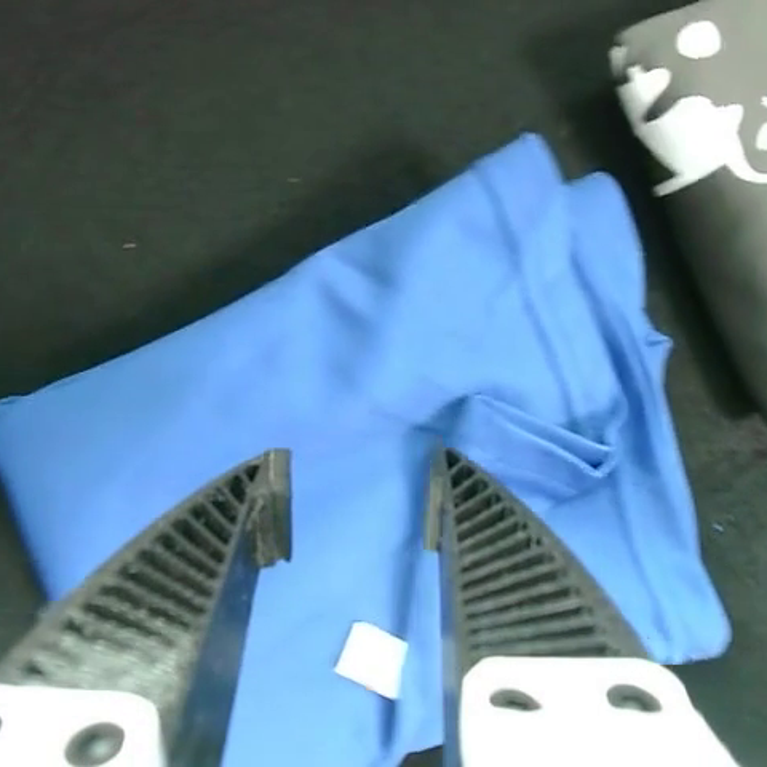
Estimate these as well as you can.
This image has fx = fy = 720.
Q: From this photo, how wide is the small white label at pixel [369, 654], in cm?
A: 2.0 centimetres
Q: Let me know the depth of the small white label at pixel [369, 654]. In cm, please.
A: 23.0 centimetres
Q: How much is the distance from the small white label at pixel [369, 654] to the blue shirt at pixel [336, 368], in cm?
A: 9.3 centimetres
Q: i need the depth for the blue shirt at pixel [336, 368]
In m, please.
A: 0.242 metres
